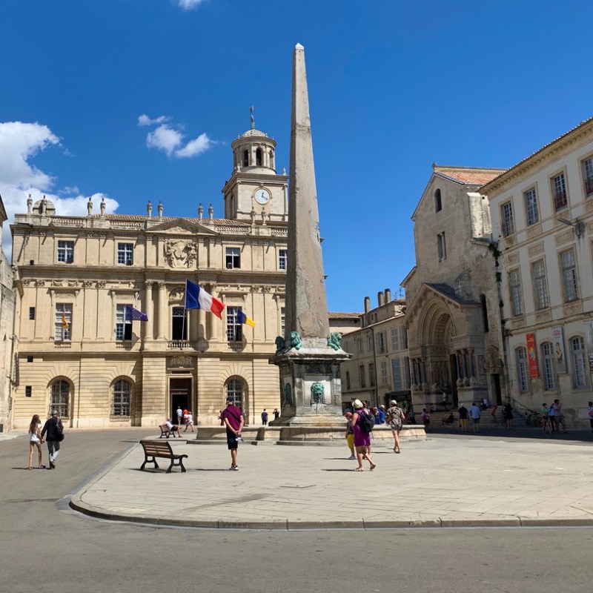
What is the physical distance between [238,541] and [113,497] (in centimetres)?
374

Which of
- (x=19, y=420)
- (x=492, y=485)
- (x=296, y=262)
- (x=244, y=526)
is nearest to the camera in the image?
(x=244, y=526)

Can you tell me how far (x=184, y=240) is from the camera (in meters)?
47.4

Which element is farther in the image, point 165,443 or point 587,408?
point 587,408

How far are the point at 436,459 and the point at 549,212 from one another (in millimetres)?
18593

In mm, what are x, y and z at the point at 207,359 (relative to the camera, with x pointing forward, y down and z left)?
(45750, 4411, 6166)

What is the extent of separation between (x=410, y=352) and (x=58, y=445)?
1076 inches

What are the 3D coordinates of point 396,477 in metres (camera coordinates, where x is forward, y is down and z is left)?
(10.64, 2.93, -1.63)

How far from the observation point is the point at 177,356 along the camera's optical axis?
45.3 meters

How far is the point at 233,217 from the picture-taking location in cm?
5966

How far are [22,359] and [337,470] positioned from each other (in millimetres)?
36394

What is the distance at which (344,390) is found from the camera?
193 feet

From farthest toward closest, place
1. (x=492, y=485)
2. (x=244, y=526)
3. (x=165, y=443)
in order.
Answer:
(x=165, y=443)
(x=492, y=485)
(x=244, y=526)

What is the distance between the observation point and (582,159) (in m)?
26.8

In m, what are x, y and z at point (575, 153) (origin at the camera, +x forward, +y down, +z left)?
(27.28, -5.95, -11.58)

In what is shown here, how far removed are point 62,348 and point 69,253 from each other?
667 centimetres

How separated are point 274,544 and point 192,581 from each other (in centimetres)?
143

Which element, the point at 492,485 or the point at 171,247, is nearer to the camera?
the point at 492,485

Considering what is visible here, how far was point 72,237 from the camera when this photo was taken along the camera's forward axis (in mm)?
45531

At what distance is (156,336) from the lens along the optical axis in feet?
149

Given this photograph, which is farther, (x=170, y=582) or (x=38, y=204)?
(x=38, y=204)

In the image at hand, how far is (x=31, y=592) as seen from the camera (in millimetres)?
4594

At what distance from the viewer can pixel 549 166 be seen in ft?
94.8
